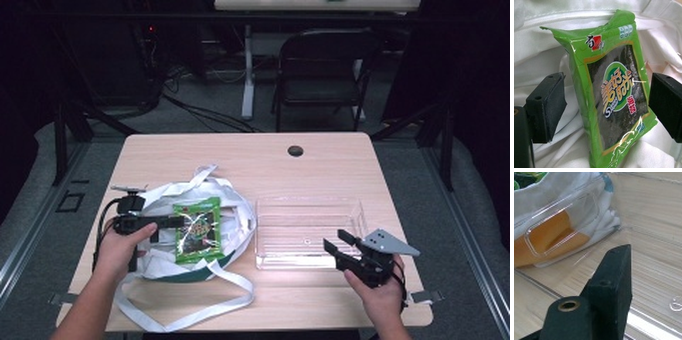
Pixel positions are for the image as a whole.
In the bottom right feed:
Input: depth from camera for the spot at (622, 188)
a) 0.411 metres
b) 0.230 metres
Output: a) 0.411 metres
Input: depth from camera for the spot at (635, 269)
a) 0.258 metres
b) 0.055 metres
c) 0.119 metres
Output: a) 0.258 metres
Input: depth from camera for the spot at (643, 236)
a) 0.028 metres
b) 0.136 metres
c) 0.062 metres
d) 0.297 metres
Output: d) 0.297 metres
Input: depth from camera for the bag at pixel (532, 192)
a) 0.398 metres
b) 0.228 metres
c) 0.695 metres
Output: b) 0.228 metres
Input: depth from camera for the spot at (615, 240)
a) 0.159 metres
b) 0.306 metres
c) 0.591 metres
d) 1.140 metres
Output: b) 0.306 metres
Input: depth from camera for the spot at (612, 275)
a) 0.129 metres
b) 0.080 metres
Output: b) 0.080 metres
